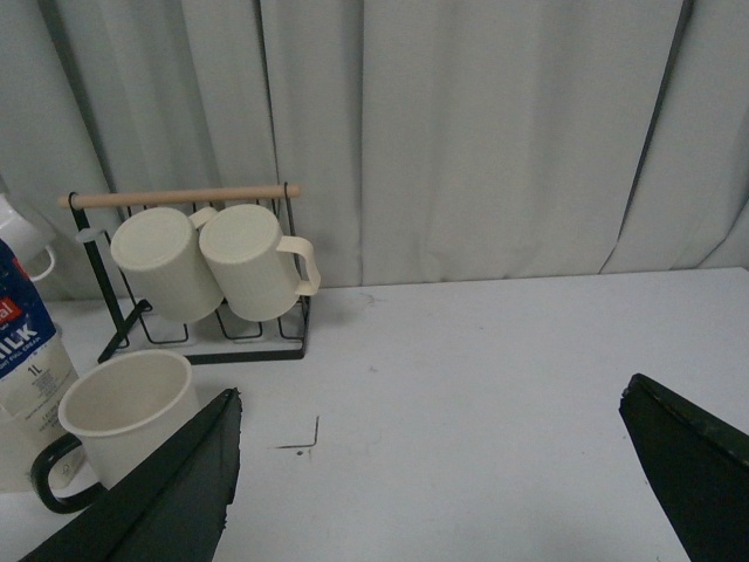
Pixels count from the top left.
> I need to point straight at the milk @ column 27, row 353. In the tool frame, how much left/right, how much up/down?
left: 261 mm, down: 140 mm
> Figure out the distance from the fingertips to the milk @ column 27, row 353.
about 351 mm
